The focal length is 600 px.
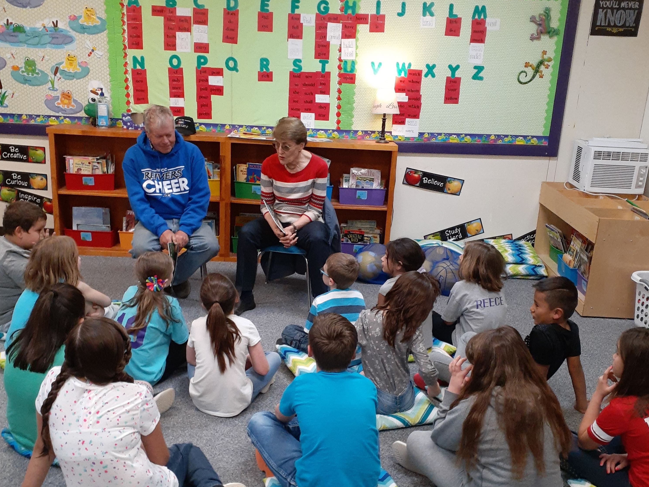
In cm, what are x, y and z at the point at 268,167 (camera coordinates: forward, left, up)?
(360, 34, 46)

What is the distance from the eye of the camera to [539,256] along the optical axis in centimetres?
451

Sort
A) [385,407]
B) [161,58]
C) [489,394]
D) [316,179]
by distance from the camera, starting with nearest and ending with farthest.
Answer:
1. [489,394]
2. [385,407]
3. [316,179]
4. [161,58]

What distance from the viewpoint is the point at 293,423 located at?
83.1 inches

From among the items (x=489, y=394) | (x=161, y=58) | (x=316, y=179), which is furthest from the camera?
(x=161, y=58)

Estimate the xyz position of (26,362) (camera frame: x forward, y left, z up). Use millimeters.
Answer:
(1969, 981, -392)

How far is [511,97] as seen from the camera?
432 centimetres

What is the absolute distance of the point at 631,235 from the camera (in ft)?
11.5

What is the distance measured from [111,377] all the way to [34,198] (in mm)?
3402

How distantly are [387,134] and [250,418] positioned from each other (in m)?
2.69

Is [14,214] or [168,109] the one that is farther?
[168,109]

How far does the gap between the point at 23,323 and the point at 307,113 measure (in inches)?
103

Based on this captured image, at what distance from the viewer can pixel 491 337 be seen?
1800 millimetres

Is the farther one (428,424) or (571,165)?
(571,165)

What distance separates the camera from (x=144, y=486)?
1.61 meters

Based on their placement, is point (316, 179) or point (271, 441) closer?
point (271, 441)

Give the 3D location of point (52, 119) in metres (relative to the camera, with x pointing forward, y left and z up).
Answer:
(4.32, 1.97, 0.89)

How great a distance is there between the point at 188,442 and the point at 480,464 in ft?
3.39

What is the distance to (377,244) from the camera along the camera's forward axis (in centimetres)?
414

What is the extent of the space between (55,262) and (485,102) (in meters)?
3.13

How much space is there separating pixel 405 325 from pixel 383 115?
2310 millimetres

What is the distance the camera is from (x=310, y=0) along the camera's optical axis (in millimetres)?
4120

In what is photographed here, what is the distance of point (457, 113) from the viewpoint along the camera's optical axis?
4339mm
